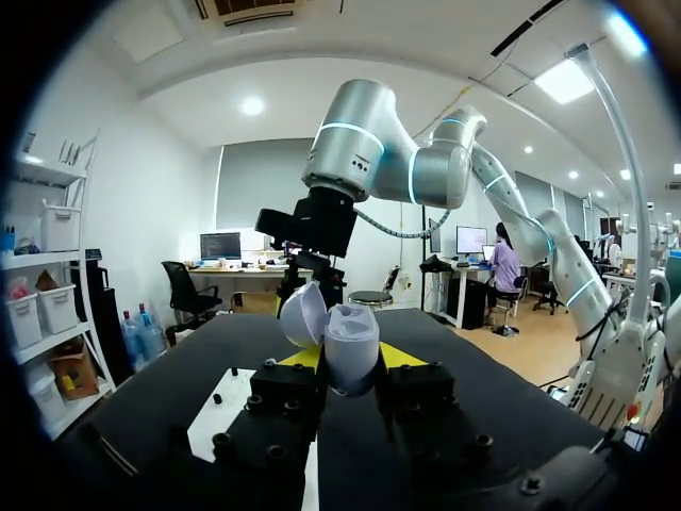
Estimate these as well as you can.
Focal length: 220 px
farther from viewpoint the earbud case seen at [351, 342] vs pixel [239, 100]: Pixel [239, 100]
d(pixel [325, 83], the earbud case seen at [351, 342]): 2.21 metres
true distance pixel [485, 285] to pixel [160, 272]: 3.56 metres
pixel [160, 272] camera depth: 1.78 metres
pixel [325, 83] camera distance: 1.57 metres
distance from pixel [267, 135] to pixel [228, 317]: 2.75 metres
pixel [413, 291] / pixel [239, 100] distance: 3.16 metres
